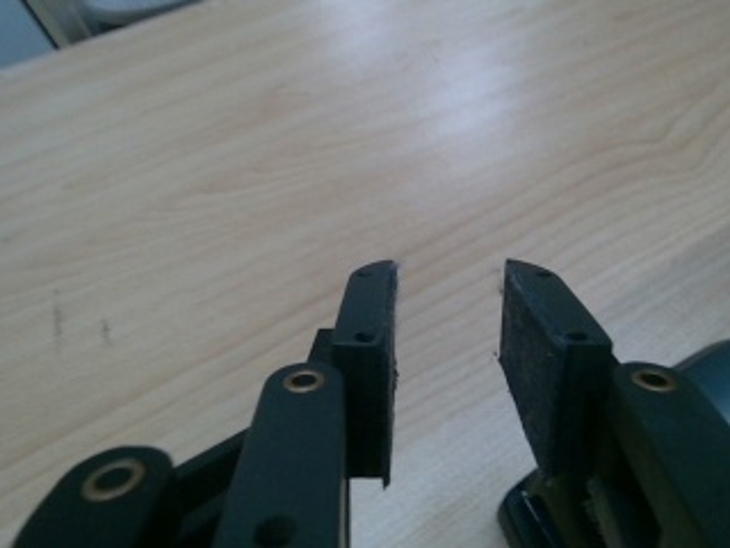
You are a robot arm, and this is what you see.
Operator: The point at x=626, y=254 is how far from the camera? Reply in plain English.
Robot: 8.3 in.
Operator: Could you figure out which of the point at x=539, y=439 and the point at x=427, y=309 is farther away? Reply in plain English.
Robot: Looks like the point at x=427, y=309.
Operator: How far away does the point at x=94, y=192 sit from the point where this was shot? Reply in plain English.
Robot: The point at x=94, y=192 sits about 11.6 in away.
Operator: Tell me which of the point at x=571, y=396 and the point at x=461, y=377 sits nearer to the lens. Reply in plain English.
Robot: It looks like the point at x=571, y=396 is nearer.
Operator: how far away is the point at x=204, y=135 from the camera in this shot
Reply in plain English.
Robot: The camera is 12.3 in from the point at x=204, y=135.
